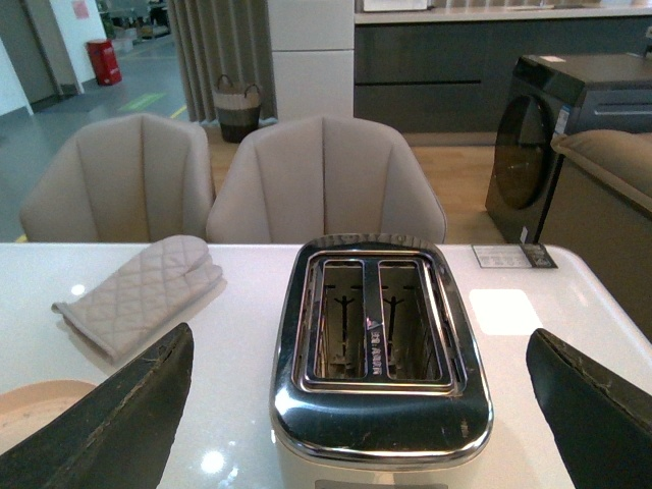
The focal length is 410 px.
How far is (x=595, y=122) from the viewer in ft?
4.999

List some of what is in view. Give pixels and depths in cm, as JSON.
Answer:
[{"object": "toaster", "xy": [379, 433], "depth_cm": 24.8}]

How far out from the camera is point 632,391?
0.076m

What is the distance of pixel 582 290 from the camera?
65.6cm

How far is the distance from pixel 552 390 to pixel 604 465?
0.054 ft

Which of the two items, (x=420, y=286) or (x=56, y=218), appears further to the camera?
(x=56, y=218)

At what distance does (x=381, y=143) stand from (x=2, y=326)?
75.3 cm

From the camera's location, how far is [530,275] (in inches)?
27.13

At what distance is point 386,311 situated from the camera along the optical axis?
43.2cm

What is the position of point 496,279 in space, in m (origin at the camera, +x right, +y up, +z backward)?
(0.286, -0.051, -0.679)

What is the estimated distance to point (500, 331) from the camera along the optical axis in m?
0.584

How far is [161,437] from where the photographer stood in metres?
0.084

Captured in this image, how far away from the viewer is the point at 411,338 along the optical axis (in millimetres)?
425

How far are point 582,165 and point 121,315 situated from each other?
5.004 feet

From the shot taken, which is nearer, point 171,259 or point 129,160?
point 171,259

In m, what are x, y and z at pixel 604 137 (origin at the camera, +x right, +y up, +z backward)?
(0.951, 0.383, -1.371)

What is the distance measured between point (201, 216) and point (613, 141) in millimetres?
1329

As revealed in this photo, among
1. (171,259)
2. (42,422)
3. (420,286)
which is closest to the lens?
(420,286)
